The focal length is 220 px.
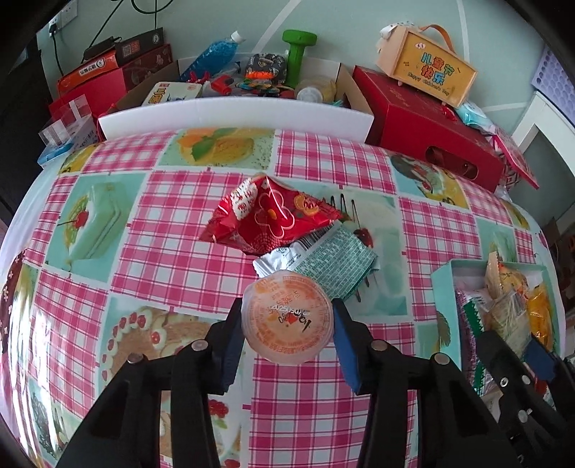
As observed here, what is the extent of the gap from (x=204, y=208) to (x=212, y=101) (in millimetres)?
154

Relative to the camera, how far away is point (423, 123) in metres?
0.27

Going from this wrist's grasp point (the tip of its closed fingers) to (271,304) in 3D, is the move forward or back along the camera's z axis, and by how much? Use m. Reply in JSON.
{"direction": "back", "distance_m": 0.019}

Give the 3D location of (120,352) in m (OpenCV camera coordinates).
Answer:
(-0.122, 0.077, 0.115)

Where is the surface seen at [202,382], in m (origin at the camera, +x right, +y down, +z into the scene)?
(-0.029, 0.047, 0.062)

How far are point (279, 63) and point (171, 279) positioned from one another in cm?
45.8

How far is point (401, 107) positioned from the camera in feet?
0.85

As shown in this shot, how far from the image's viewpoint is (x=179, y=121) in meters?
0.23

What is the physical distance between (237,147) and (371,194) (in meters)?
0.14

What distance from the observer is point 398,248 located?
0.18m

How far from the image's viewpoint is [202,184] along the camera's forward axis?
0.18m

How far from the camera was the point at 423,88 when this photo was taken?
1.038ft

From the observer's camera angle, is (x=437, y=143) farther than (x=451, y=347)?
Yes

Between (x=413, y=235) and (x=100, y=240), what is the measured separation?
297mm

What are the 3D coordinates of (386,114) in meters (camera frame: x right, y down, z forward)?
(0.150, -0.199, 0.263)

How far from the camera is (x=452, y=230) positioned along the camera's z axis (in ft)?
0.64

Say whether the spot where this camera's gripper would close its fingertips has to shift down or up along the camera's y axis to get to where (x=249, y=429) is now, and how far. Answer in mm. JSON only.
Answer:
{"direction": "down", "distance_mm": 83}

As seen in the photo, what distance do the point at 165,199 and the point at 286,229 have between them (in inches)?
4.81

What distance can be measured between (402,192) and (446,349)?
15.9cm

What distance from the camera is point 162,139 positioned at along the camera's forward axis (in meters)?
0.21

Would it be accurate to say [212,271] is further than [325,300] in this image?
Yes

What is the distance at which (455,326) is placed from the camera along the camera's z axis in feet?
0.41

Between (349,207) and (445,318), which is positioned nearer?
(445,318)

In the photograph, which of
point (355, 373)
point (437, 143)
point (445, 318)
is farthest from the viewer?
point (437, 143)

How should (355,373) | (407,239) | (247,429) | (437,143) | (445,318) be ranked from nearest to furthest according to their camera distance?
1. (355,373)
2. (247,429)
3. (445,318)
4. (407,239)
5. (437,143)

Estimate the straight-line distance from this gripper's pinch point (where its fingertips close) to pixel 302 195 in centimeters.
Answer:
6.8

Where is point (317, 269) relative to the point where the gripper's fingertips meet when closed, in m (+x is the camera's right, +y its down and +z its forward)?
(0.019, -0.022, 0.005)
